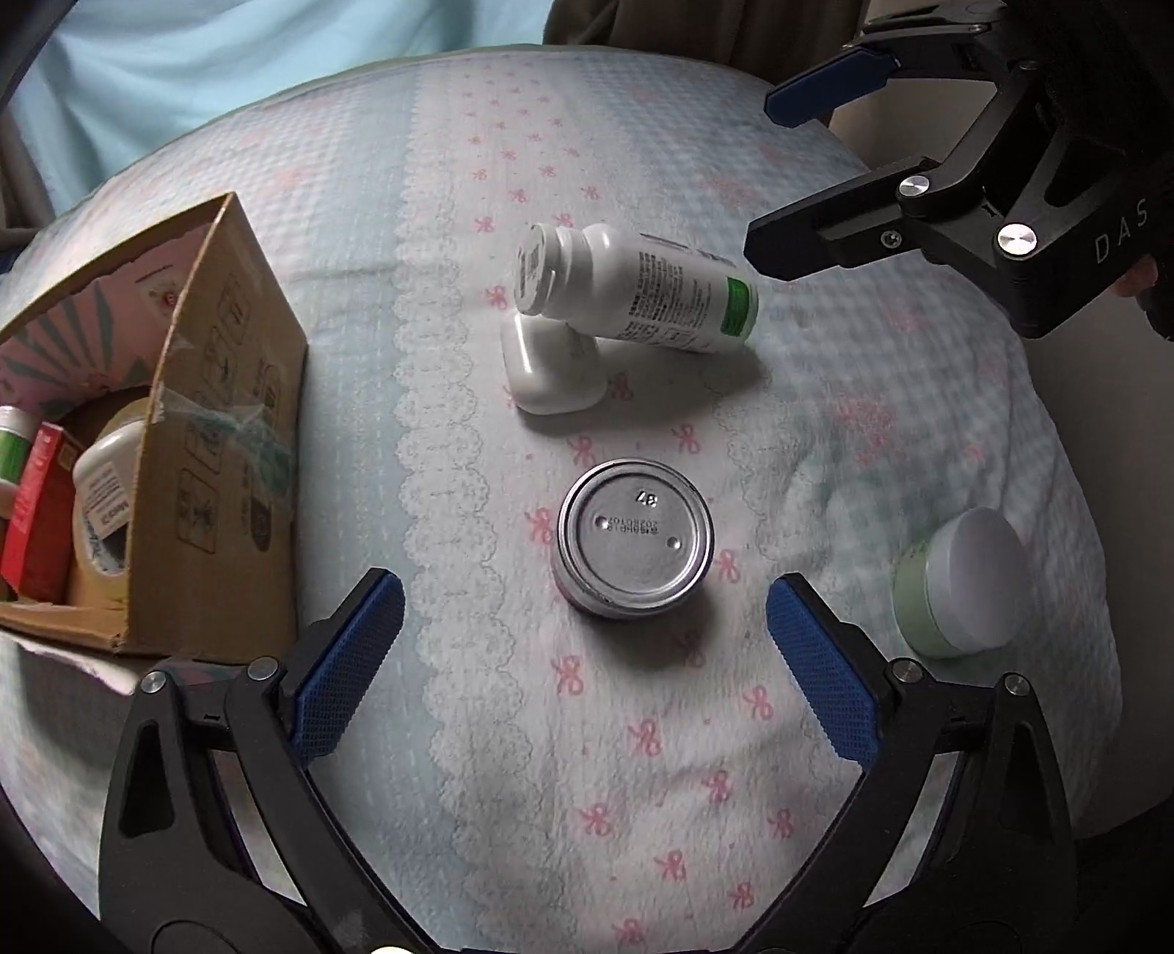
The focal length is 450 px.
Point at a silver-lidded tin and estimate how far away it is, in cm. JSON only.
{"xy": [633, 541], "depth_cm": 14.3}
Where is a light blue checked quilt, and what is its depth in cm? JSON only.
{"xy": [552, 780], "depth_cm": 13.3}
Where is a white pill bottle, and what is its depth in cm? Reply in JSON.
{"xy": [605, 279], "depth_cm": 16.3}
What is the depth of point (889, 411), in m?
0.22
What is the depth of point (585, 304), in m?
0.17
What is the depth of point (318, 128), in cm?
30.5
